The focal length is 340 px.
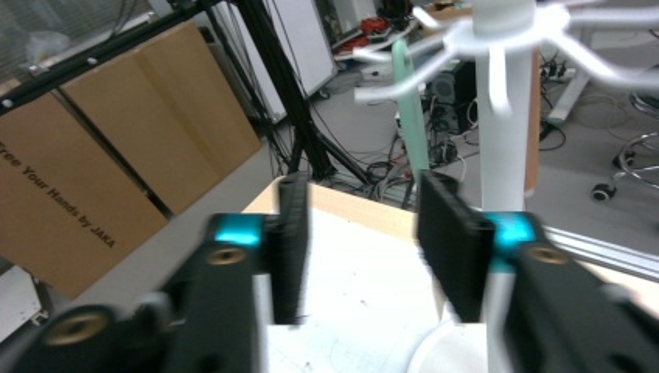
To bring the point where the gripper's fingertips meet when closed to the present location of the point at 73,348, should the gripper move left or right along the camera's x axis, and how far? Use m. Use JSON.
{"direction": "left", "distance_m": 0.046}

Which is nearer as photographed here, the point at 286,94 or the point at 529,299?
the point at 529,299

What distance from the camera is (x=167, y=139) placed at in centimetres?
191.1

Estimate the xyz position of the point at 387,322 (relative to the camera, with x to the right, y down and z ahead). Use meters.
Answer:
(0.084, 0.197, 0.485)

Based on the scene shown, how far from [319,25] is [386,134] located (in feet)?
3.635

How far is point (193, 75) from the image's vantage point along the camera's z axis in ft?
6.305

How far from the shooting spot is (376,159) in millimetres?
1821

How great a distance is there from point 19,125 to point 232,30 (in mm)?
1050

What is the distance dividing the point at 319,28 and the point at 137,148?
4.987 feet

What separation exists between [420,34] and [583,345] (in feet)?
9.964

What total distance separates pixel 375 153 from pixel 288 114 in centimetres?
54.6

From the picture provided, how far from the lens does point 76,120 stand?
1609mm

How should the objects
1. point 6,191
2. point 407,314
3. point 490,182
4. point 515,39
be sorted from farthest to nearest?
point 6,191 → point 407,314 → point 490,182 → point 515,39

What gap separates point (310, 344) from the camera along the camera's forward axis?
19.67 inches

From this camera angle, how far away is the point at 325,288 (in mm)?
564

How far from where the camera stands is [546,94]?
1735 millimetres

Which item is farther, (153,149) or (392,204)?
(153,149)

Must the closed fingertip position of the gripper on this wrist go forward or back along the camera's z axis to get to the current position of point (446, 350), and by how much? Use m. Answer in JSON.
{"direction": "forward", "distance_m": 0.309}

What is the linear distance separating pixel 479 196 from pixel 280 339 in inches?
44.44

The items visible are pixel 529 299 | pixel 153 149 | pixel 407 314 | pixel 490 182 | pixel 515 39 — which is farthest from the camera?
pixel 153 149

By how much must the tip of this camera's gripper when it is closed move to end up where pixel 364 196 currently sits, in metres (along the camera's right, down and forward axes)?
(0.158, 0.045, 1.498)

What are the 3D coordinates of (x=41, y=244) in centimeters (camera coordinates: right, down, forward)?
(-141.0, 28.9, 164.0)

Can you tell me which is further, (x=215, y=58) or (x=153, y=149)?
(x=215, y=58)

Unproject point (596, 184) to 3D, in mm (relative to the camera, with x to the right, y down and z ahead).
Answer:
(1000, -6, 1256)

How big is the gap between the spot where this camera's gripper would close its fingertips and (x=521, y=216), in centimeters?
4.9

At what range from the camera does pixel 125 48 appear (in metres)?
1.098

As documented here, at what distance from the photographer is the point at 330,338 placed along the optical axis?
0.496 m
